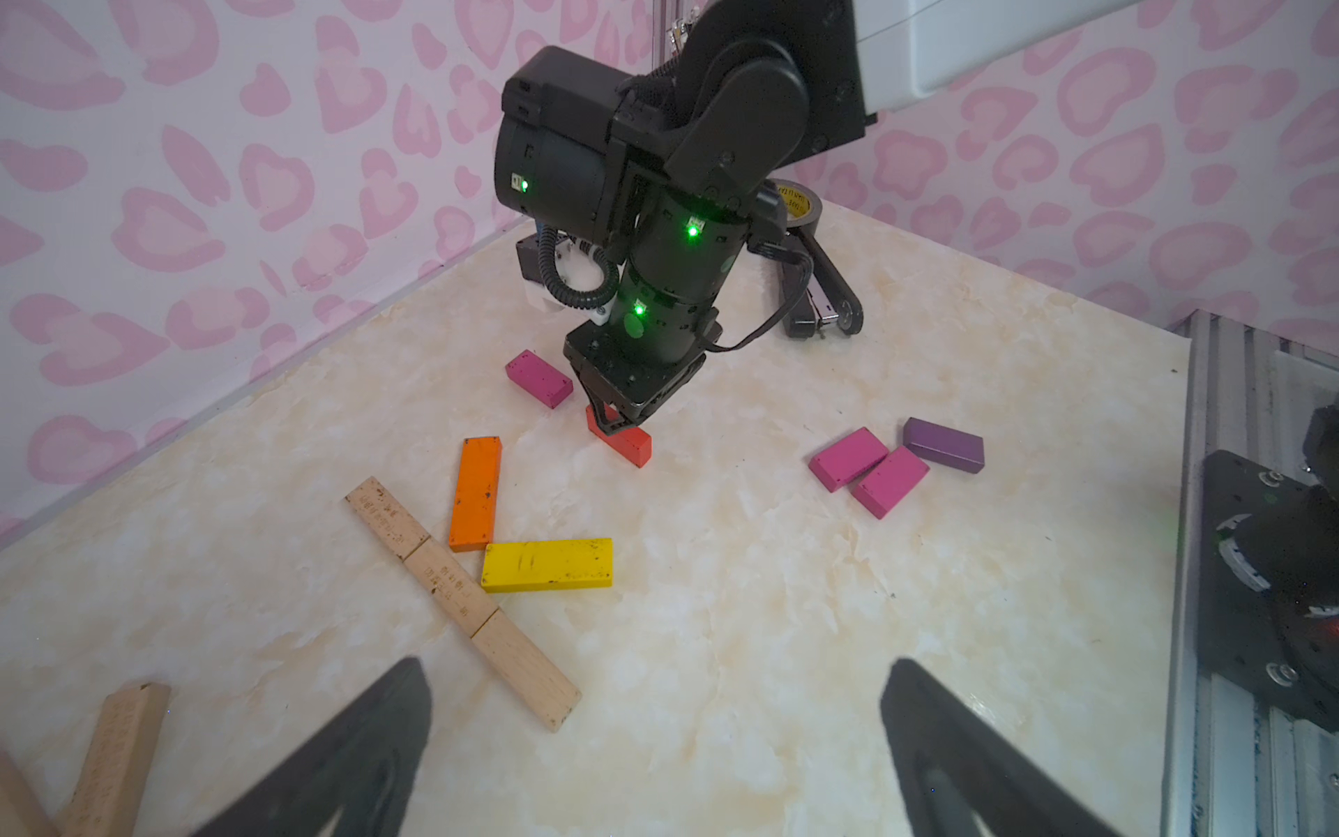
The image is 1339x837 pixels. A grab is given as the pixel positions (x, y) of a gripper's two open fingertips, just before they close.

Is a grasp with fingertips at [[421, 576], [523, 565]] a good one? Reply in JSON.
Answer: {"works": false, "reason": "too_narrow"}

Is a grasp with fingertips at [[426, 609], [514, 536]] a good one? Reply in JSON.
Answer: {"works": true}

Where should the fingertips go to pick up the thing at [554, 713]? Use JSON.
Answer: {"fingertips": [[426, 619], [512, 532]]}

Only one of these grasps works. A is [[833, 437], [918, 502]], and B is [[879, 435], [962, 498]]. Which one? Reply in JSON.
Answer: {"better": "A", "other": "slips"}

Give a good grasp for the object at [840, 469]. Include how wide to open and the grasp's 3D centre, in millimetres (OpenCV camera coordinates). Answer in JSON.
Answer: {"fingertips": [[819, 441], [918, 506]], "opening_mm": 88, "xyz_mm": [176, 44, 389]}

